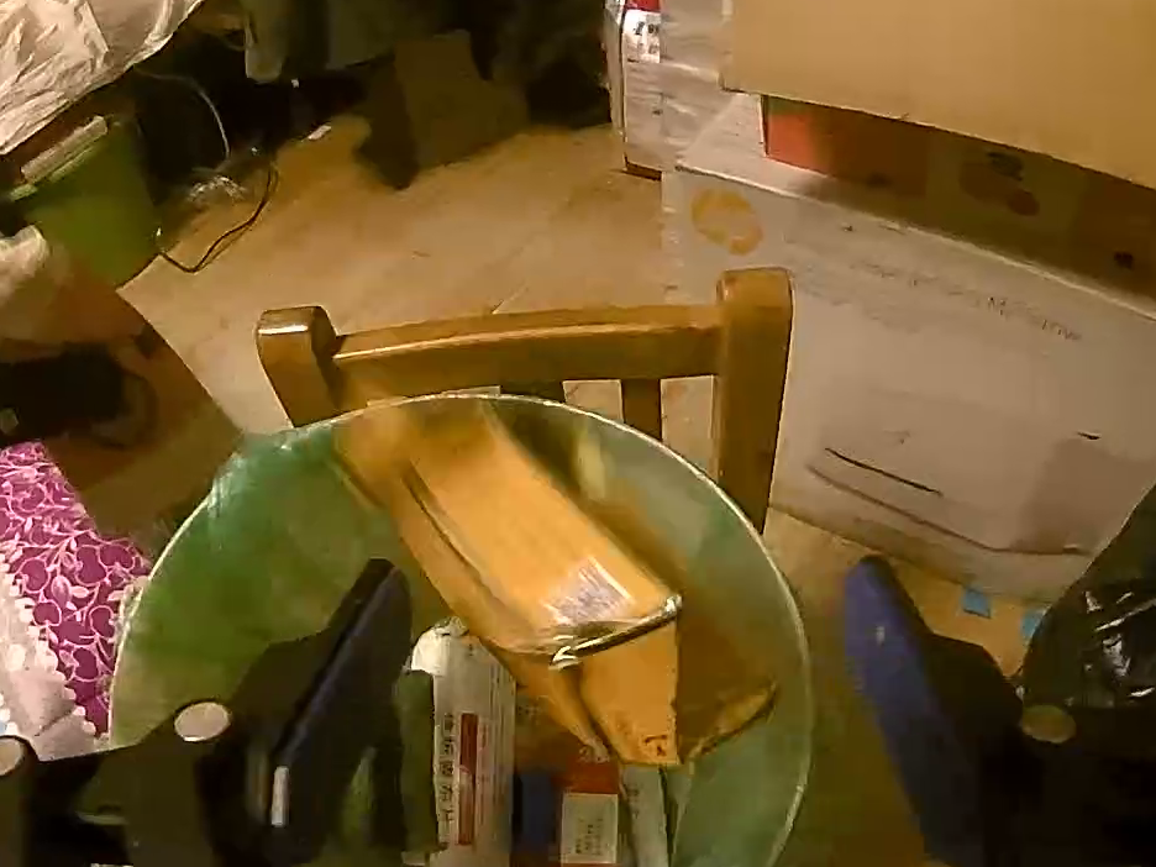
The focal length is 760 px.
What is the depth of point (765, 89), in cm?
44.5
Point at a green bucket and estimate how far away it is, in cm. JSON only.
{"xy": [92, 204], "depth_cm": 113.7}
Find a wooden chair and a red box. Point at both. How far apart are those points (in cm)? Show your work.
Wooden chair: pixel (530, 340), depth: about 34.6 cm
Red box: pixel (592, 828), depth: about 26.3 cm
Offset across the image: about 19.8 cm
Depth offset = 34.6 - 26.3 = 8.3 cm
Total distance = sqrt(offset across the image^2 + depth offset^2) = sqrt(19.8^2 + 8.3^2) = 21.5 cm
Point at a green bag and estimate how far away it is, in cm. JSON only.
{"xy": [744, 578], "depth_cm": 25.7}
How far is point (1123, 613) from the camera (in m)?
0.489
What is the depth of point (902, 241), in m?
0.543
